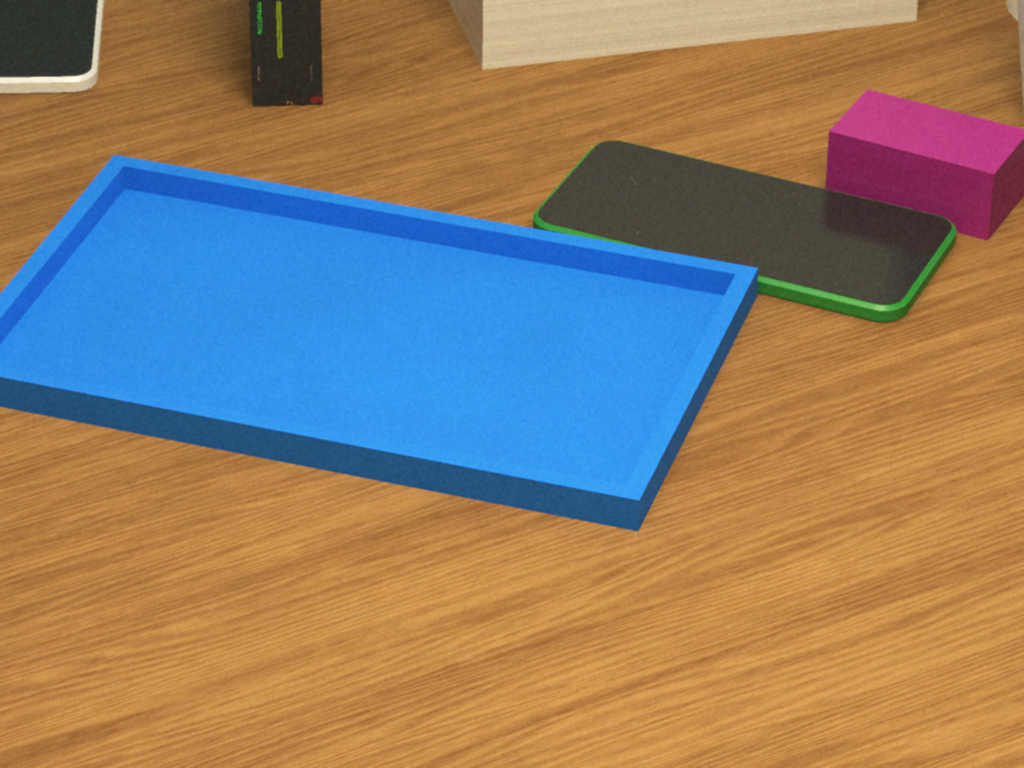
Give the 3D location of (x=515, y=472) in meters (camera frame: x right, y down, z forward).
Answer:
(0.001, 0.032, 1.381)

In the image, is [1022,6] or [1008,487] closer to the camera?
[1008,487]

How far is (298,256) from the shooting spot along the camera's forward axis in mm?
1524

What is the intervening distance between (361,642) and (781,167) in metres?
0.37

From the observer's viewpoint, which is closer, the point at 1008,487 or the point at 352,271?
the point at 1008,487

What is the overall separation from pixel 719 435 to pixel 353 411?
0.454 feet

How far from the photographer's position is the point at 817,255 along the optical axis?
1518mm

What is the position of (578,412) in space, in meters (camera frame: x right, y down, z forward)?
(0.025, 0.011, 1.433)

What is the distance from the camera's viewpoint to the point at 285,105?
163.2cm

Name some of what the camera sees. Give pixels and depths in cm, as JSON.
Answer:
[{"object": "tray", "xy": [371, 339], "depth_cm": 147.4}, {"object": "phone", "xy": [755, 227], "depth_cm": 153.6}]

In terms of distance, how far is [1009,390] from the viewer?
1.45m

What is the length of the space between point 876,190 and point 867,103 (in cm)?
4.0

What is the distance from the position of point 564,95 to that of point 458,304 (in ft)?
0.59

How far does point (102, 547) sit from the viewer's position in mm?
1364

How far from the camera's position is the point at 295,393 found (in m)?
1.44

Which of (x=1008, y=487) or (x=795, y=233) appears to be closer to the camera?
(x=1008, y=487)

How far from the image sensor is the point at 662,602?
4.394ft

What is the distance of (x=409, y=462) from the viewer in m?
1.39
